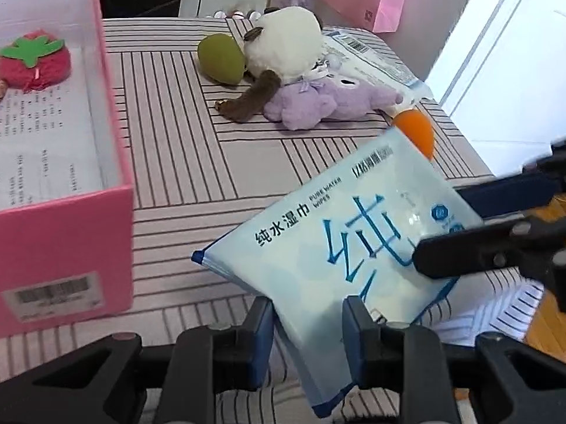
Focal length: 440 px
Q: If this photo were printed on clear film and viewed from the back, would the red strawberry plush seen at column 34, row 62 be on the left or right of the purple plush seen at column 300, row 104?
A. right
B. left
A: A
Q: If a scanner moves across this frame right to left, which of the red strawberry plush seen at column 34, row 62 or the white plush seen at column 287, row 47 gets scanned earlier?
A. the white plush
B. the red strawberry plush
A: A
